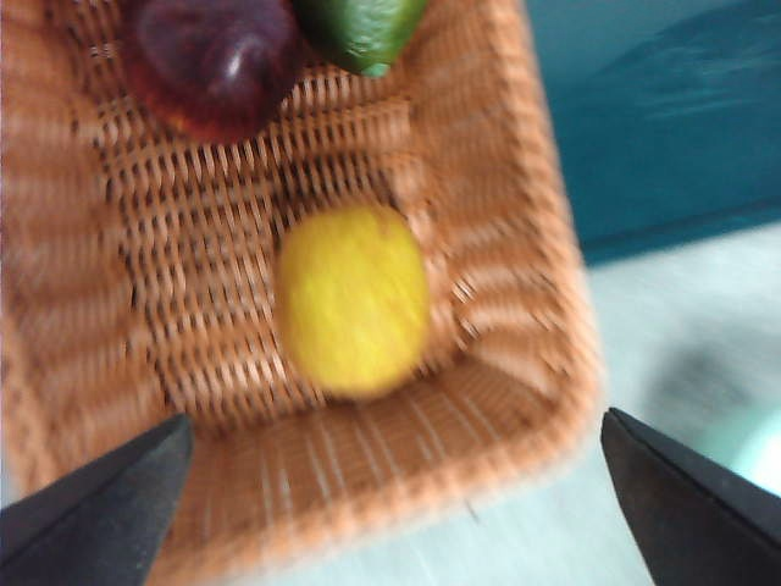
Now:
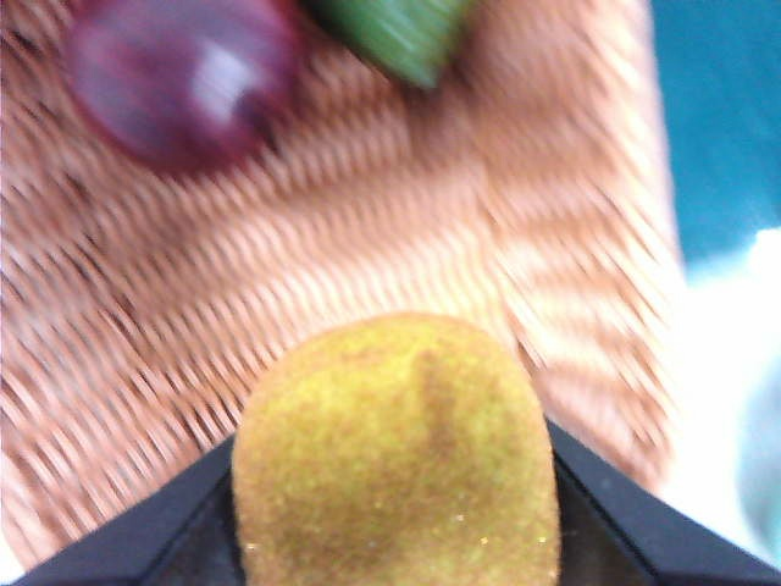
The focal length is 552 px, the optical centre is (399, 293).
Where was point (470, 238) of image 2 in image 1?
[418, 228]
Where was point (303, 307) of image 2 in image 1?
hidden
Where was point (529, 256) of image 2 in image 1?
[465, 236]
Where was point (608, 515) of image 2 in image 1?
on the gripper
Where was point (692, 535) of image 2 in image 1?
on the gripper
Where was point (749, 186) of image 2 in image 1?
[632, 209]
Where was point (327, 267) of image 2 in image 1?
hidden
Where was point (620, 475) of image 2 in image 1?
on the gripper
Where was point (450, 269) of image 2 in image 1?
hidden
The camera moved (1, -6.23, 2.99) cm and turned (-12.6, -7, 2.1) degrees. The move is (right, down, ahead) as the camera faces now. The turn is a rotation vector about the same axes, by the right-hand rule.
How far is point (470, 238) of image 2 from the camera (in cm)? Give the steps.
In image 1: (418, 228)
Lens distortion: small
Corrected for the turn = (418, 228) rotated by (12.6, 7, -2.1) degrees = (484, 96)
Shift in y = 96 - 238 = -142 px
Pixels from centre = 96 - 293 = -197 px
Depth = (focal length * move down - pixels from centre * move ahead) / shift = (552 * (-6.23) - (-197) * 2.99) / (-142) = (-3438.96 - (-589.03)) / (-142) = -2849.93 / (-142) = 20.1 cm
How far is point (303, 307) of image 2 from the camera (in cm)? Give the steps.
In image 1: hidden, so can't triangulate
Depth ≈ 20.1 cm
